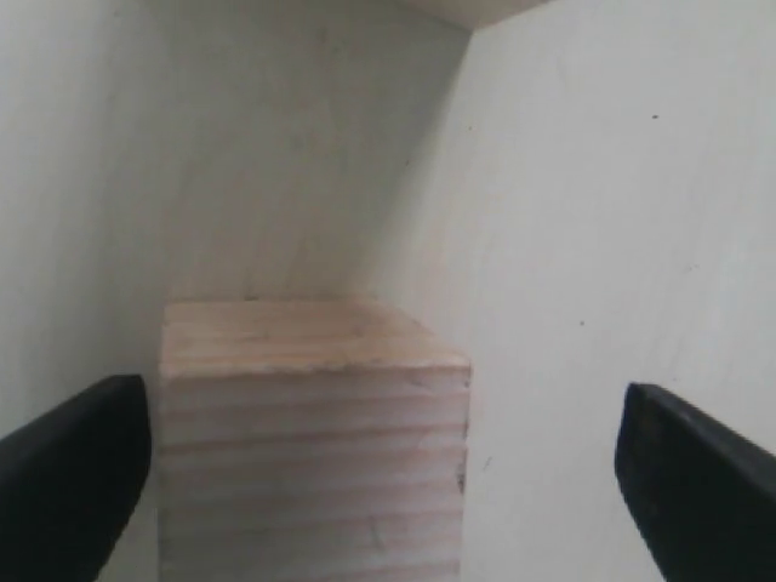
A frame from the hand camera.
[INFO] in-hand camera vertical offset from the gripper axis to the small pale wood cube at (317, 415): Up by 1.8 centimetres
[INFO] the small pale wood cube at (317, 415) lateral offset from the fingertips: Left by 1.2 centimetres
